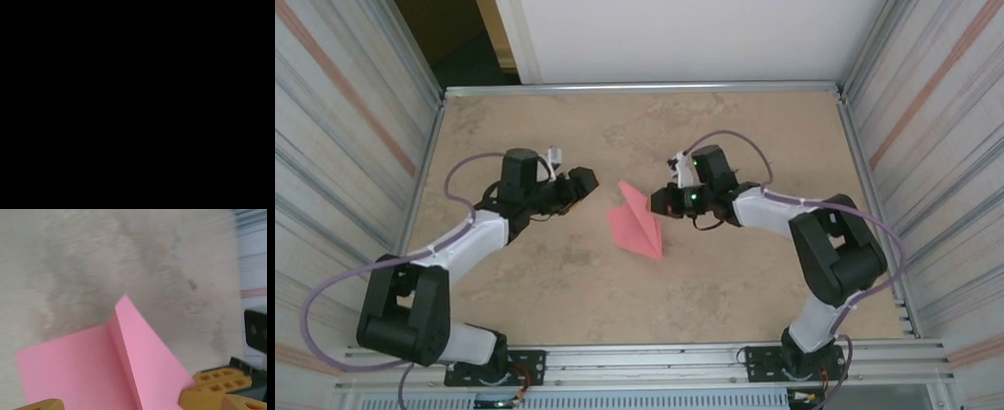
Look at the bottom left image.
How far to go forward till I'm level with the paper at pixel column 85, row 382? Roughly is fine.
11 centimeters
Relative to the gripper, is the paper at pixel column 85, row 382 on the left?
Yes
